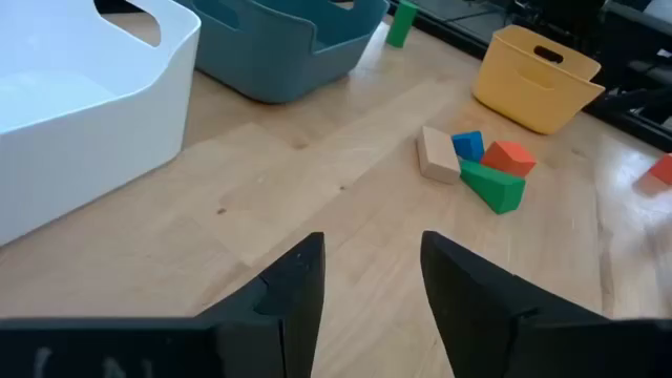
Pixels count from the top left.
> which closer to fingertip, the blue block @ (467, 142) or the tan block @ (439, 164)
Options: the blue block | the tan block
the tan block
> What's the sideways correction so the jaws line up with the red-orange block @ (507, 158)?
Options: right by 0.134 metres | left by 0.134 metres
right by 0.134 metres
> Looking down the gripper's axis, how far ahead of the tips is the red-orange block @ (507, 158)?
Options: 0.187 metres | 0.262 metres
0.187 metres
